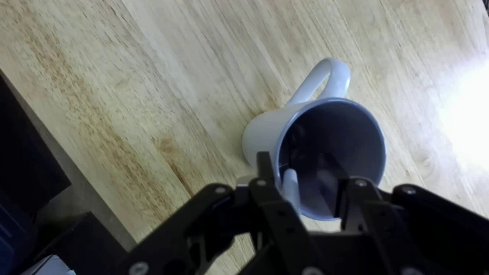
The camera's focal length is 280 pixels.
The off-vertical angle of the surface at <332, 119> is 1 deg.
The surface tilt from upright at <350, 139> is 3 deg.
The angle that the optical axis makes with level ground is 76 deg.
